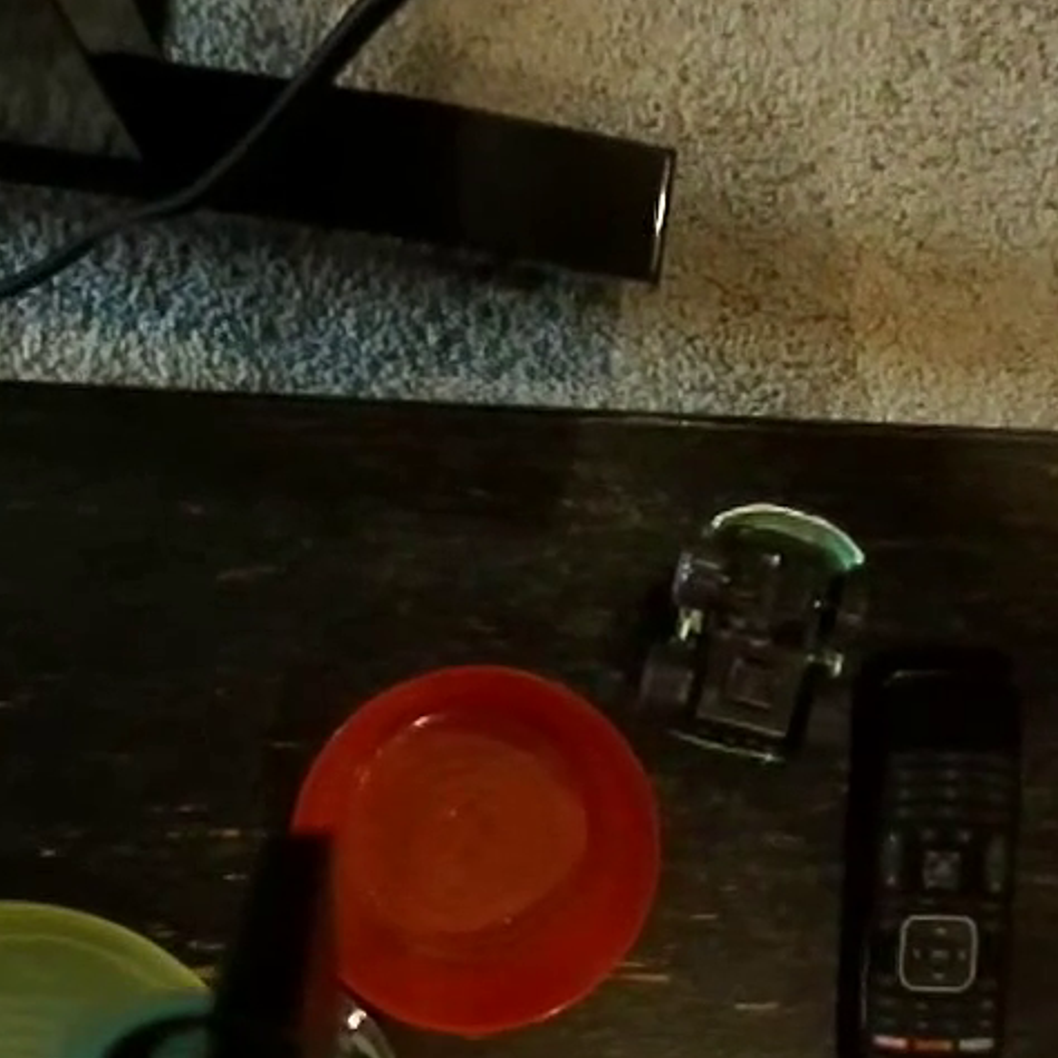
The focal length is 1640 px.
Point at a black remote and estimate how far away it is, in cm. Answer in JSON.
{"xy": [936, 697], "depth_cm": 56.3}
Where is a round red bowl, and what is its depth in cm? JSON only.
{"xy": [478, 791], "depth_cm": 57.0}
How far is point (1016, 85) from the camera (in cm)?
98.4
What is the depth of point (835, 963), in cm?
58.1
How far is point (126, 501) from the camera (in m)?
0.566
